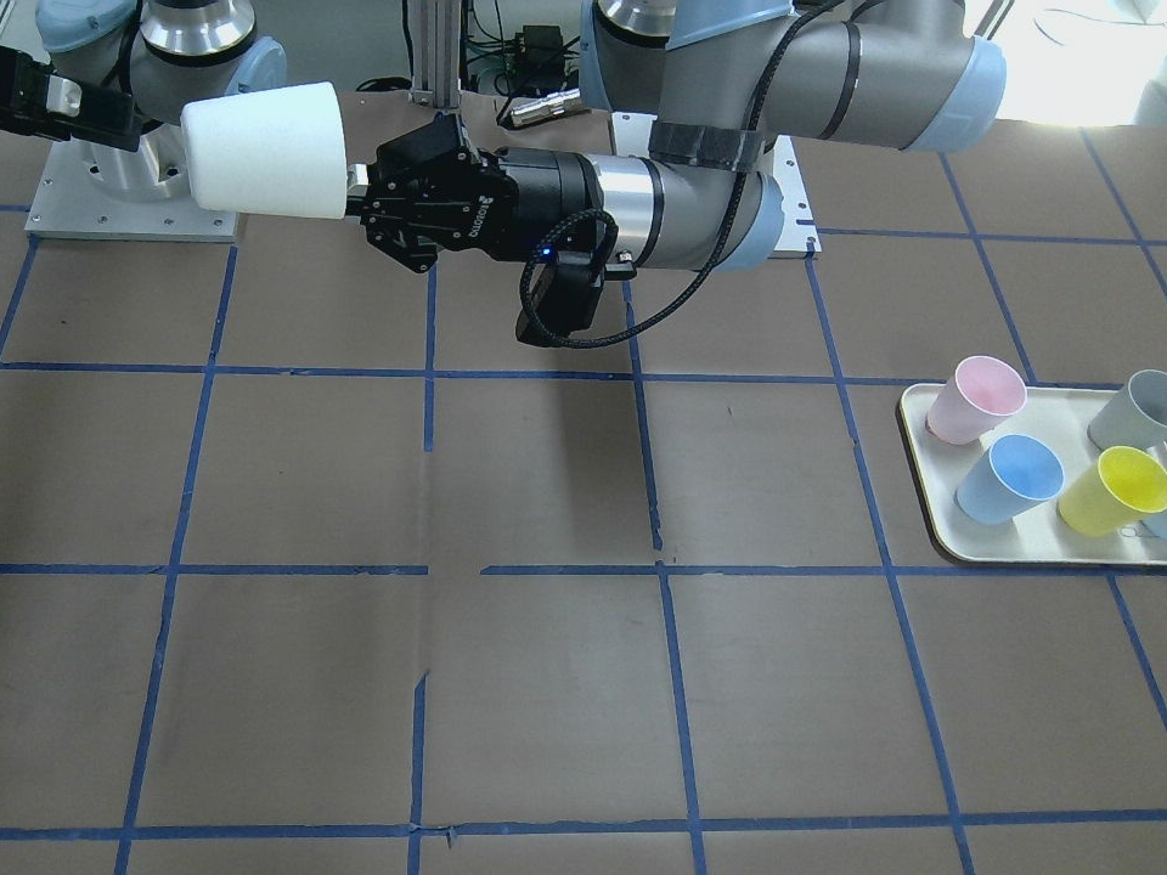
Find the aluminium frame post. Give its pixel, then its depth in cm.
(437, 24), 109.2 cm
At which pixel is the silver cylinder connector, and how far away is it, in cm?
(559, 103), 117.7 cm
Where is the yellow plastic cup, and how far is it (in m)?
(1122, 485), 0.882 m
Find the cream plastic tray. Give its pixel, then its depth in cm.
(1039, 489), 87.3 cm
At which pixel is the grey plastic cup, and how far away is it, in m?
(1151, 408), 0.922 m
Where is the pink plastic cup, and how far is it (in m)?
(981, 391), 0.938 m
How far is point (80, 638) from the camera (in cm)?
80.0
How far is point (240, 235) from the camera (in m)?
1.05
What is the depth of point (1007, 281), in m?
1.08
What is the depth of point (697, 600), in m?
0.85
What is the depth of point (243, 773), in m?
0.75
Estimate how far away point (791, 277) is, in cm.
106.6
